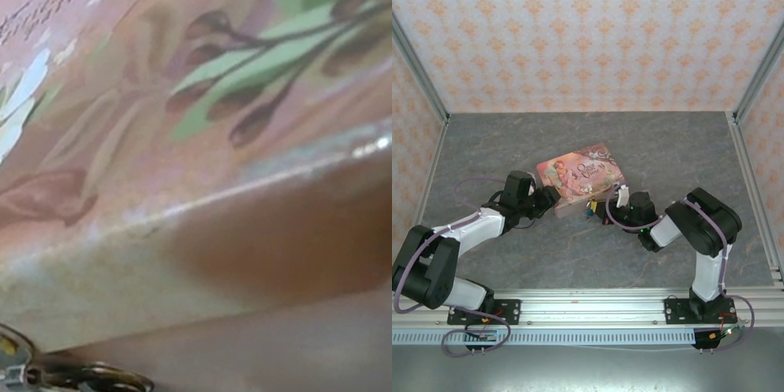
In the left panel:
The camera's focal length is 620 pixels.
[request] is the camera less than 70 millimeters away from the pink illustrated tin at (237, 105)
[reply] yes
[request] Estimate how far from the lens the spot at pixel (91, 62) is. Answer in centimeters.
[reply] 7.4 centimeters, roughly.
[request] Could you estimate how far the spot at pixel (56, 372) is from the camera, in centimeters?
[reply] The camera is 8.5 centimeters from the spot at pixel (56, 372).
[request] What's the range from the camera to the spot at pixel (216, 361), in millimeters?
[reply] That's 77 millimeters.
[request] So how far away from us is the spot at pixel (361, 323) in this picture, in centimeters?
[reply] Its depth is about 6.2 centimeters.
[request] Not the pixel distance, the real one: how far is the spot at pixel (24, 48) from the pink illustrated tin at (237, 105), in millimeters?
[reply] Just about 57 millimeters.
